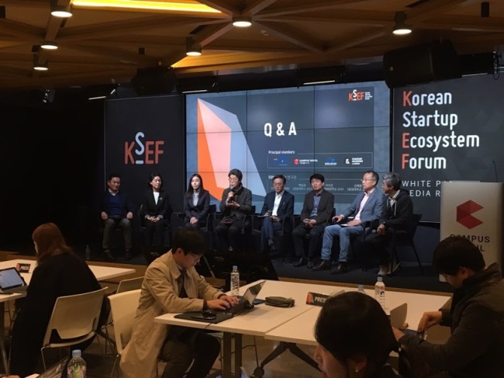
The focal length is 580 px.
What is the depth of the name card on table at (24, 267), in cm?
499.6
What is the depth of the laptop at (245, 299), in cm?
343.9
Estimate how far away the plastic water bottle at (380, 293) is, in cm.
333.4
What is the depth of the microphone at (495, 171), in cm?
762.9
